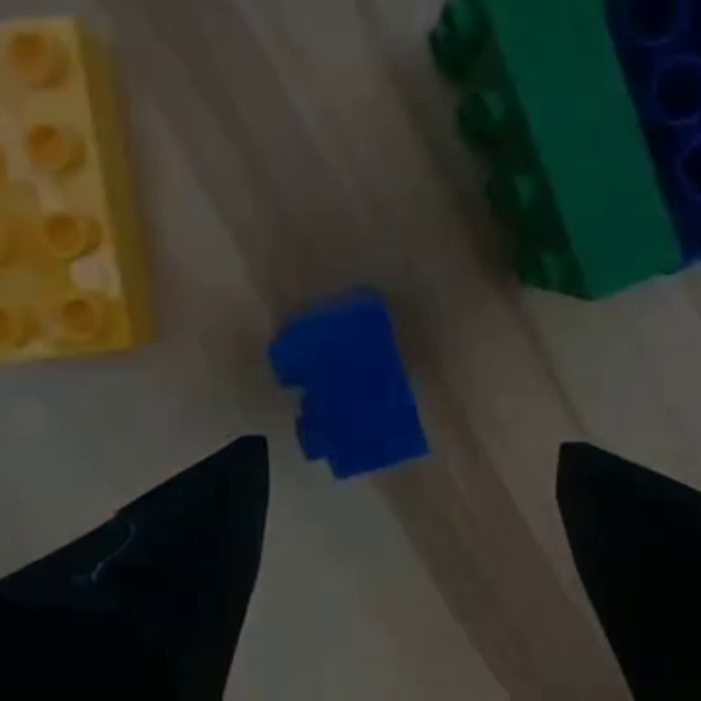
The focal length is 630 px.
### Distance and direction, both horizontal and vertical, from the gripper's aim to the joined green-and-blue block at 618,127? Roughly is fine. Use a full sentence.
Relative to where the gripper currently aims, the joined green-and-blue block at 618,127 lies 4 cm right and 5 cm up.

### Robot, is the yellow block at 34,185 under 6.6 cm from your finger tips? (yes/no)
no

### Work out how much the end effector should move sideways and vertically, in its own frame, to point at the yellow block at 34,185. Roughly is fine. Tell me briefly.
You'd move 7 cm left and 4 cm up.

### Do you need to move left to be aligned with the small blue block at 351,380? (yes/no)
yes

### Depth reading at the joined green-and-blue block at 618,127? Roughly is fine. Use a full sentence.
The image puts the joined green-and-blue block at 618,127 at a depth of 11 cm.

